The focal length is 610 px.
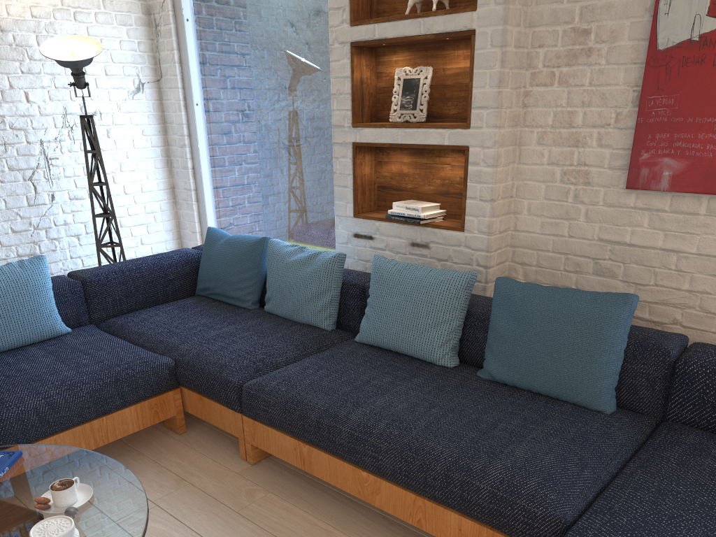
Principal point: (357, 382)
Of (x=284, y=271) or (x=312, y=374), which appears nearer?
(x=312, y=374)

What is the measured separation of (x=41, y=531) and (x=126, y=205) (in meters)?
3.37

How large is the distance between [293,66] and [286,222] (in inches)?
35.8

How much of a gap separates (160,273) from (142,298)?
0.57ft

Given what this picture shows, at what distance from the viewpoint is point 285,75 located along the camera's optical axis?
3.58 metres

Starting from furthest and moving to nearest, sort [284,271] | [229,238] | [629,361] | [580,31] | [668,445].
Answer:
1. [229,238]
2. [284,271]
3. [580,31]
4. [629,361]
5. [668,445]

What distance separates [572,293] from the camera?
2.20 metres

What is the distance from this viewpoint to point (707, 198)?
2.28 metres

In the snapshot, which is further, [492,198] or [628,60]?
[492,198]

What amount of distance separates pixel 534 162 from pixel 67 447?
7.20 feet

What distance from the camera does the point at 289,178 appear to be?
3.82 m

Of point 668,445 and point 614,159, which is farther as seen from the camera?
point 614,159

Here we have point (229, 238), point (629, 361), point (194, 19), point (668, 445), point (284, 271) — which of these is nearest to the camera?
point (668, 445)

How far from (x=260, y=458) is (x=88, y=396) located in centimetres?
76

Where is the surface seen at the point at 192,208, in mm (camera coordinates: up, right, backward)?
(1268, -1205, -4441)

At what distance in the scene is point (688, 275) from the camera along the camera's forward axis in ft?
7.89

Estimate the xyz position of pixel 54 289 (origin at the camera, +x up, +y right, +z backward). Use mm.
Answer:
(467, -1535, -3087)

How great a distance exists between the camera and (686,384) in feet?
6.90

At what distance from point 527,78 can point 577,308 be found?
110 cm

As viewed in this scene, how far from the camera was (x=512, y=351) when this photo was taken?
2.32 meters

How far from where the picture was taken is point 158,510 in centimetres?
239

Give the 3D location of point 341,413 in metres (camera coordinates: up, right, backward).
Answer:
(-0.12, -0.06, -2.24)

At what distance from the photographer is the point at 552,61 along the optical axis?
2.48 meters
